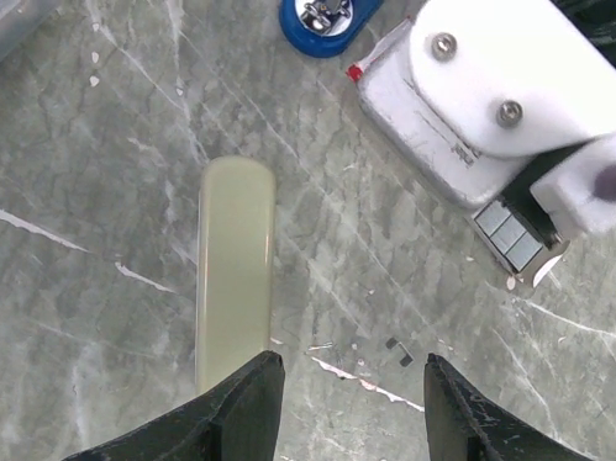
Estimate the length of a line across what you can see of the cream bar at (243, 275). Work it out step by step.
True span ~ 2.8 cm
Opposite edges: (197, 274), (272, 276)
Apparent span = sqrt((272 - 197)**2 + (276 - 274)**2) = 75 px
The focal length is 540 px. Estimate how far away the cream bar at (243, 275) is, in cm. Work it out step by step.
Depth = focal length * true span / apparent span = 540 * 2.8 / 75 = 20.2 cm
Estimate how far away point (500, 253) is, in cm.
29.0
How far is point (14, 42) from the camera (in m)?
0.216
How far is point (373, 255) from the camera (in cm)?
27.3
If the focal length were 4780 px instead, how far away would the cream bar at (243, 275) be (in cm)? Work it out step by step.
Depth = focal length * true span / apparent span = 4780 * 2.8 / 75 = 178.5 cm
